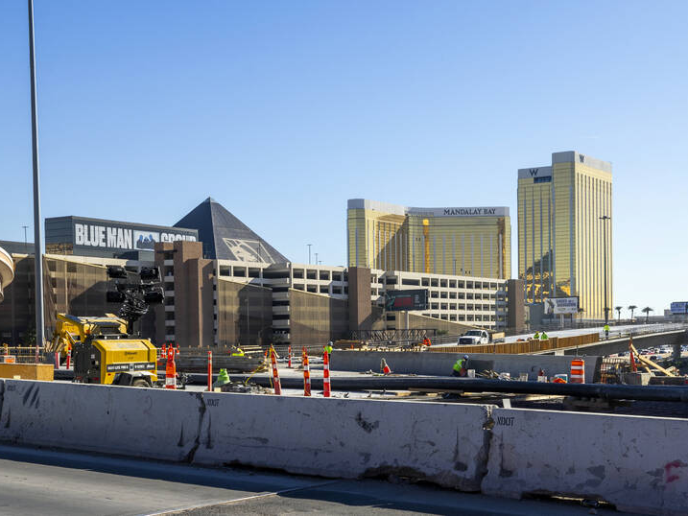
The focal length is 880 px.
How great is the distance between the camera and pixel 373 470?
10.8 meters

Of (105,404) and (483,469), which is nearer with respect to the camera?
(483,469)

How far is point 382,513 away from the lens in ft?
29.4

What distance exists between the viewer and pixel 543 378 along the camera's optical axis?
106ft

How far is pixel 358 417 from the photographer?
1106 cm

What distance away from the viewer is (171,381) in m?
19.5

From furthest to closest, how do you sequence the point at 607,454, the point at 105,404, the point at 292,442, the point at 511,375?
1. the point at 511,375
2. the point at 105,404
3. the point at 292,442
4. the point at 607,454

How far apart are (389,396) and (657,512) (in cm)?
1568

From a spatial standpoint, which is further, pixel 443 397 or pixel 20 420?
pixel 443 397

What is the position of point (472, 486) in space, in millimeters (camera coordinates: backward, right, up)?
(-9981, 1474, -2623)

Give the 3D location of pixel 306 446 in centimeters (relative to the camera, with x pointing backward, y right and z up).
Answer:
(-1143, -48, -244)

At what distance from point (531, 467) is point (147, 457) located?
19.3ft

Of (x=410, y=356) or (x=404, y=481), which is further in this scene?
(x=410, y=356)

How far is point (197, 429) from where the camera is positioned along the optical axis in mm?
12491

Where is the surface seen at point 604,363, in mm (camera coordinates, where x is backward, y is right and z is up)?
(-45066, 13656, -5558)

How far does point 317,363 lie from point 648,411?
2794 cm

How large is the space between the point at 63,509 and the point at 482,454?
4562 millimetres

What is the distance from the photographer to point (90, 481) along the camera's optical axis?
36.5ft

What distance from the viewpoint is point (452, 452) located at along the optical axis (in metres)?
10.2

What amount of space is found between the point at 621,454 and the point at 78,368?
15.8 meters

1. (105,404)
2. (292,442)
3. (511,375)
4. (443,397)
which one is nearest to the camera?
(292,442)

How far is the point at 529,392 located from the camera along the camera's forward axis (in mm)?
19437

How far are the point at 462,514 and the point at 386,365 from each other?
95.6 ft
